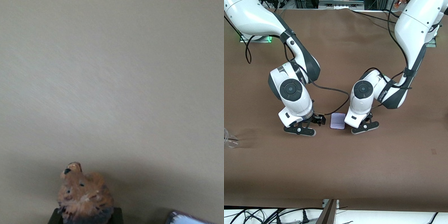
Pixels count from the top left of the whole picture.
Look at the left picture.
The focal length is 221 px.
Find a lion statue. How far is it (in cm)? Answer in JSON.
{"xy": [84, 195], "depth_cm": 12.5}
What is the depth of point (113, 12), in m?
0.189
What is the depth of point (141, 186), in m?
0.192
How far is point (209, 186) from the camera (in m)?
0.191
